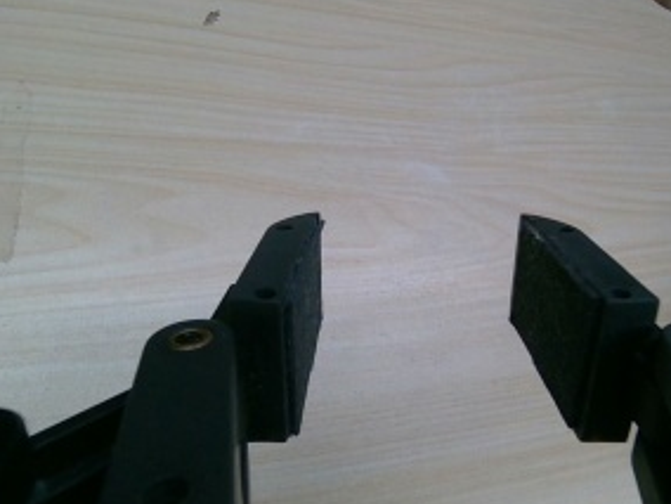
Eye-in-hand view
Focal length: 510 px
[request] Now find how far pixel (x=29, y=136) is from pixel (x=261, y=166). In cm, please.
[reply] 9.0 cm
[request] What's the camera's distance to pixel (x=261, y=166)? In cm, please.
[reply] 23.3 cm
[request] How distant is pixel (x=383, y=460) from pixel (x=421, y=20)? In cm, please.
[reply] 27.9 cm
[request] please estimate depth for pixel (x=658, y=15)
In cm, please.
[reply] 44.6 cm
